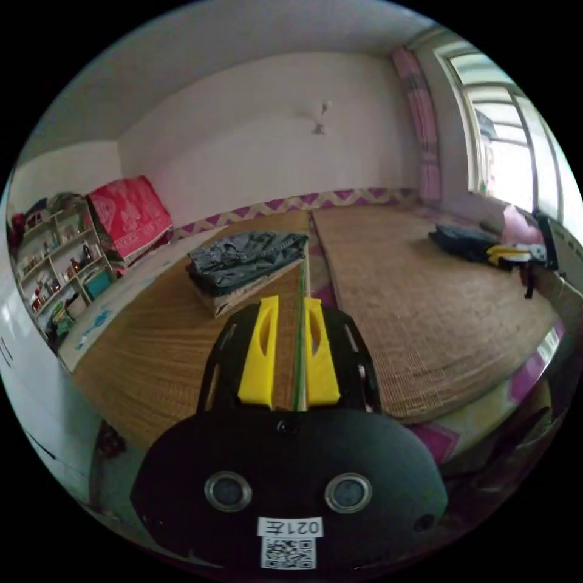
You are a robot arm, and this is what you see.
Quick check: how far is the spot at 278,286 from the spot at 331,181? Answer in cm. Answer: 214.7 cm
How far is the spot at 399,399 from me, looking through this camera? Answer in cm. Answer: 25.9 cm
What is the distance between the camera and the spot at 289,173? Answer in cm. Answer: 198.4 cm
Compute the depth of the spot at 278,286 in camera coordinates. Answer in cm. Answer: 62.6 cm
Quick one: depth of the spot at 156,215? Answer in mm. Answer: 2058 mm
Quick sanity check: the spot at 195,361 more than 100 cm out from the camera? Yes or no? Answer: No
